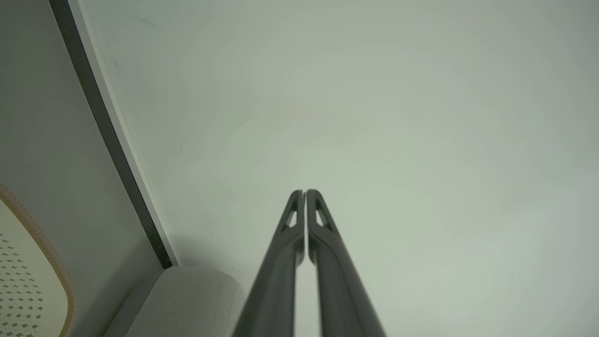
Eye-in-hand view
**Question:** Figure out the depth difference between pixel x=406, y=296 and the closer pixel x=200, y=45
1) 3370 millimeters
2) 435 millimeters
3) 861 millimeters
4) 1703 millimeters
**Answer:** 2) 435 millimeters

**Question:** I'm trying to figure out if pixel x=124, y=85 or pixel x=518, y=224 is closer to the camera. Which?
1) pixel x=124, y=85
2) pixel x=518, y=224
**Answer:** 1) pixel x=124, y=85

**Question:** What is the distance between the camera and pixel x=484, y=180?
1) 1042 millimeters
2) 631 millimeters
3) 231 millimeters
4) 382 millimeters
**Answer:** 2) 631 millimeters

